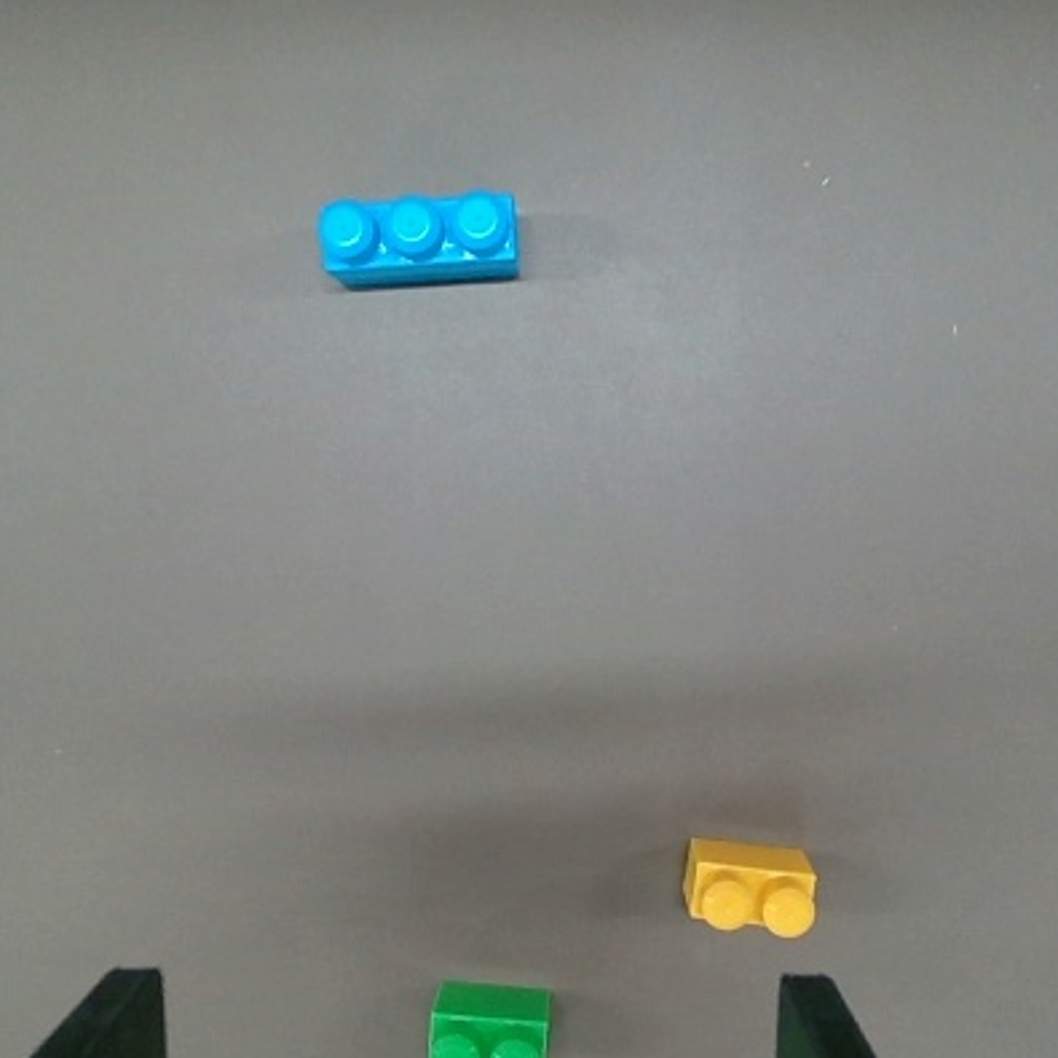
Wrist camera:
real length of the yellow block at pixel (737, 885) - 6.6cm
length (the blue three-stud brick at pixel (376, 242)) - 9.1cm
